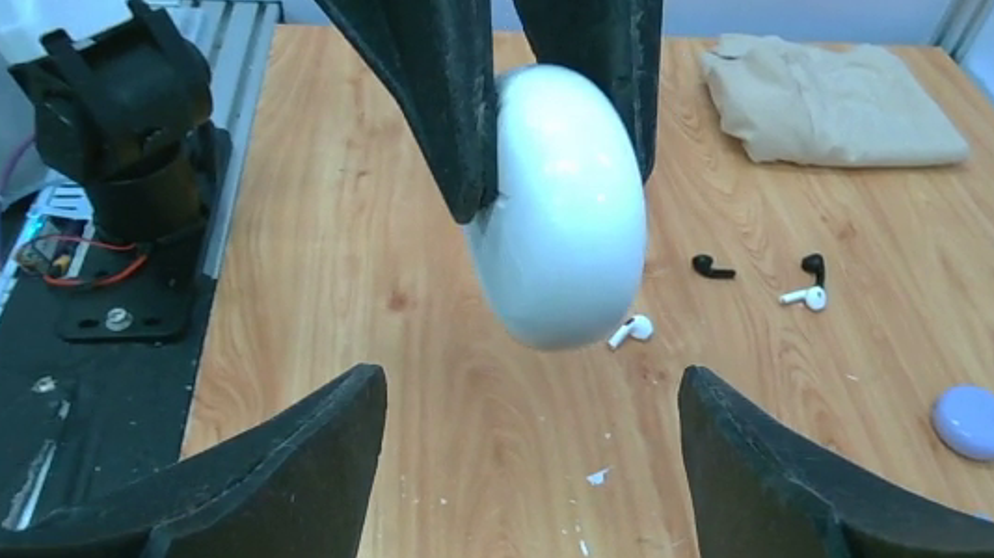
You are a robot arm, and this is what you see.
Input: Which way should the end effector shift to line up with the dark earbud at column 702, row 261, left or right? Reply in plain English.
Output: The lateral correction needed for the dark earbud at column 702, row 261 is to the right.
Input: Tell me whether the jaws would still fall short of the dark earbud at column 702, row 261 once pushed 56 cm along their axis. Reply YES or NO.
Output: NO
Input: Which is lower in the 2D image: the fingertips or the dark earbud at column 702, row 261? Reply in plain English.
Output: In the 2D image, the fingertips appear lower than the dark earbud at column 702, row 261.
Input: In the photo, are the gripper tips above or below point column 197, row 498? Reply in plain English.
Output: The gripper tips appear above point column 197, row 498 in the photo.
